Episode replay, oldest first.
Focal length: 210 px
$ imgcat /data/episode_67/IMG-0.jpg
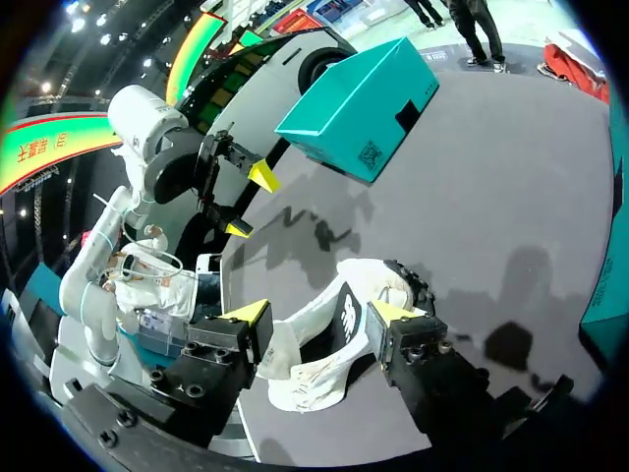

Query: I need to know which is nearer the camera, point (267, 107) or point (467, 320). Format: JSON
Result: {"value": "point (467, 320)"}
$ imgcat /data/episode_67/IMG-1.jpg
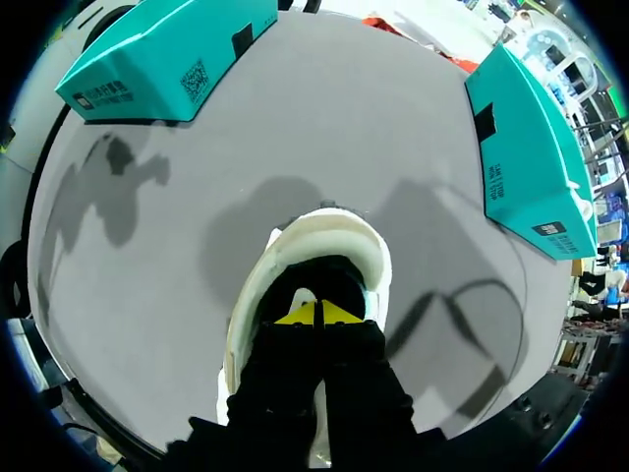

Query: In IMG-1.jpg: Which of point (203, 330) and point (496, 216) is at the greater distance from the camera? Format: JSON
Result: {"value": "point (496, 216)"}
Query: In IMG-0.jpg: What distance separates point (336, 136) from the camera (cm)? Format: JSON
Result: {"value_cm": 30.5}
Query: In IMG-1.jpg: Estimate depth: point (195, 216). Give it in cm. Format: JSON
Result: {"value_cm": 18.1}
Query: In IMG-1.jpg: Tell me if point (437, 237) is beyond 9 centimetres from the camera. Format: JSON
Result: {"value": true}
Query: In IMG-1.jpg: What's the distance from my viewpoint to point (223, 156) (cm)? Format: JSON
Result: {"value_cm": 19.4}
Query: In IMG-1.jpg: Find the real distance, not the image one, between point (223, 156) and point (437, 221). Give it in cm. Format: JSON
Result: {"value_cm": 24.3}
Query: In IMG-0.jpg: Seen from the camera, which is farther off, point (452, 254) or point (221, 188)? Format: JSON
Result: {"value": "point (221, 188)"}
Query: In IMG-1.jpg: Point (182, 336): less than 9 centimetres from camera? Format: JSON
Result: {"value": false}
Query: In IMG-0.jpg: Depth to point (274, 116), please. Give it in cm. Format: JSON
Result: {"value_cm": 224.8}
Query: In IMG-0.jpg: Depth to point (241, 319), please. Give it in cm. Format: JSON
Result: {"value_cm": 8.4}
